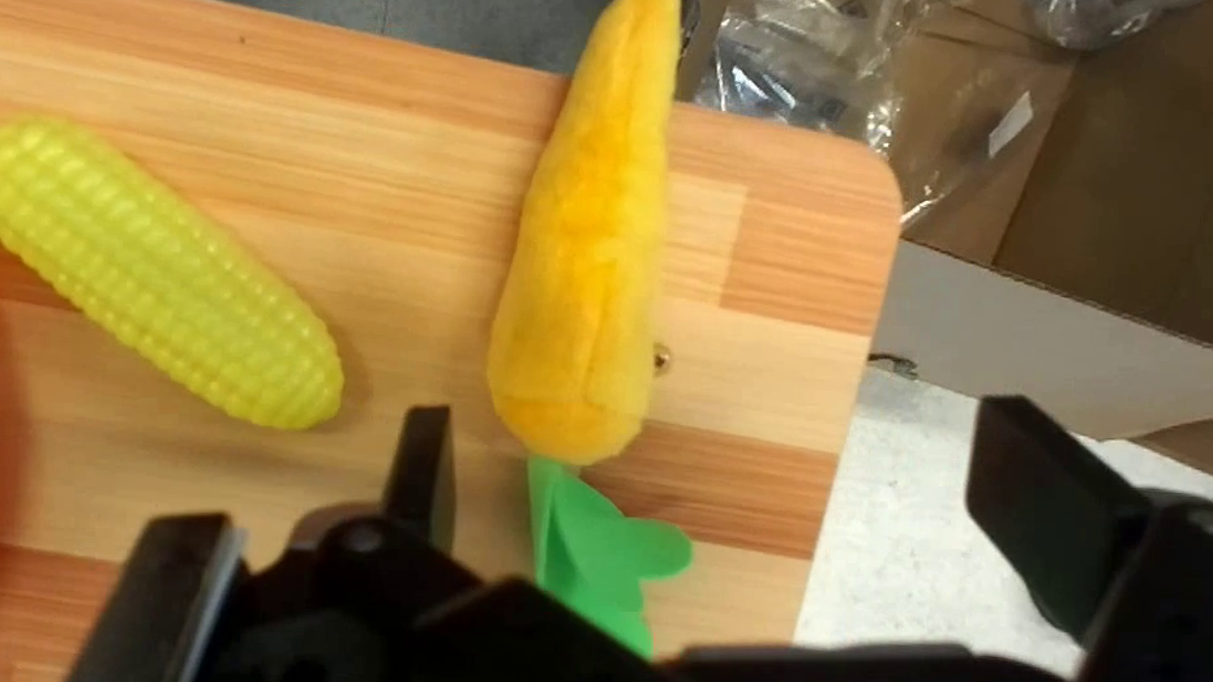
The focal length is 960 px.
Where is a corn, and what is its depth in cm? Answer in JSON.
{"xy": [140, 260], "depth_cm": 19.3}
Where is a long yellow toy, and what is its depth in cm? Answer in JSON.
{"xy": [569, 367], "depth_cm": 19.8}
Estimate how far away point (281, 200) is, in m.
0.223
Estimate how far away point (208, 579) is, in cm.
10.4
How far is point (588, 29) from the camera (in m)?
0.811
